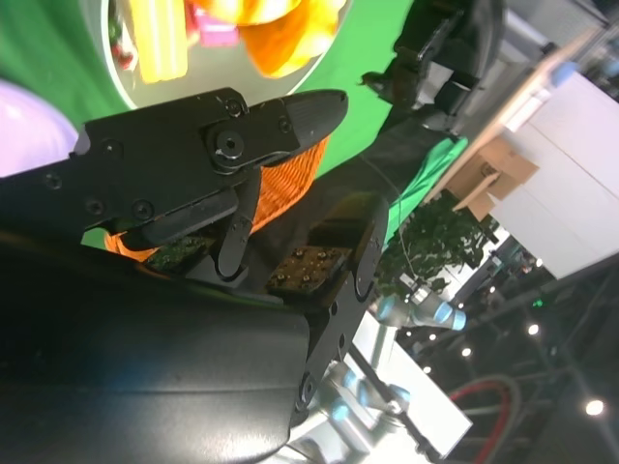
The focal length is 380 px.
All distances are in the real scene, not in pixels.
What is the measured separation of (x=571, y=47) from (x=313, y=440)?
211.7 cm

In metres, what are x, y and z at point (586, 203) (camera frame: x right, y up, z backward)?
(1.623, 0.163, -2.213)

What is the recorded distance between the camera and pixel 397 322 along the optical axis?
1.693 metres

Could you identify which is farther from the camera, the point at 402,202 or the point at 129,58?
the point at 402,202

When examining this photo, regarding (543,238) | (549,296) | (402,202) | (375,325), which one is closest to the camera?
(402,202)

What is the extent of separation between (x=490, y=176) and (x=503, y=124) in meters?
0.315

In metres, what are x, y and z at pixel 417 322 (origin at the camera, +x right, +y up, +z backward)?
(0.411, -0.364, -1.490)

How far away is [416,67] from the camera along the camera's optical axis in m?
0.314

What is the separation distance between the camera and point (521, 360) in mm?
4885

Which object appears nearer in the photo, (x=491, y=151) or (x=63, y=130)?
(x=63, y=130)

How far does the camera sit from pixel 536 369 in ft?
14.820

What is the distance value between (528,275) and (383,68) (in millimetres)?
5446

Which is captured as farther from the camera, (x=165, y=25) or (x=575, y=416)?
(x=575, y=416)

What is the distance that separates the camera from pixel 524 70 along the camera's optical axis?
5.850 feet

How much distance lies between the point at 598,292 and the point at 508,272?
1.075 meters

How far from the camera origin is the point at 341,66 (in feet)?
1.809

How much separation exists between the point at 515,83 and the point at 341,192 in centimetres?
131.8

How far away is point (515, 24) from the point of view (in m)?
1.712

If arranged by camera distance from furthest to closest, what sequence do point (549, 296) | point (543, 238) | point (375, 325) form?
point (549, 296), point (543, 238), point (375, 325)

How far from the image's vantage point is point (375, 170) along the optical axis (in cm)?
119.6

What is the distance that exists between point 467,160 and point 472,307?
4014mm

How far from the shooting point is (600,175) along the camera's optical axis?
207.3 cm

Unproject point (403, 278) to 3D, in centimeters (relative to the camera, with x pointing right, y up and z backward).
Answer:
(31.7, -17.0, -132.9)
